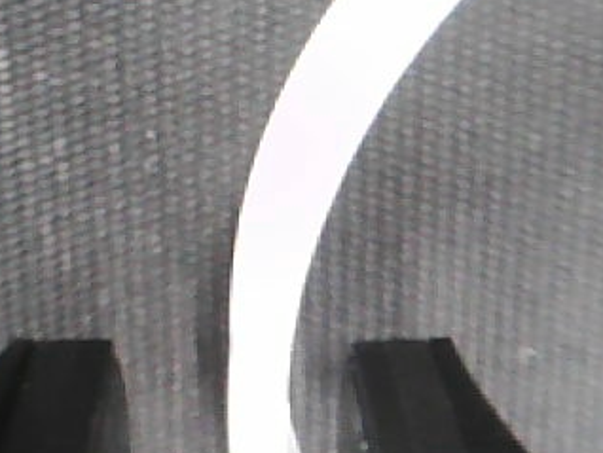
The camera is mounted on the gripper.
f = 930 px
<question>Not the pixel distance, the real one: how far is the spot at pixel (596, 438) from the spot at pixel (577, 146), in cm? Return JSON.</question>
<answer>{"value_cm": 4.4}</answer>
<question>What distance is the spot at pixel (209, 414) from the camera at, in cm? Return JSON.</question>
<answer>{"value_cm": 13.5}</answer>
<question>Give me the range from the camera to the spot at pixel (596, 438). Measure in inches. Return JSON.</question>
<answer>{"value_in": 5.6}</answer>
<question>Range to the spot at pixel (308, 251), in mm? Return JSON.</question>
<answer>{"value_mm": 110}</answer>
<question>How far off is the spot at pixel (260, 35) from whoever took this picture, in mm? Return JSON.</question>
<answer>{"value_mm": 115}</answer>
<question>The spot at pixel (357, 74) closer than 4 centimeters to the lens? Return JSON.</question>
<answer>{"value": false}</answer>
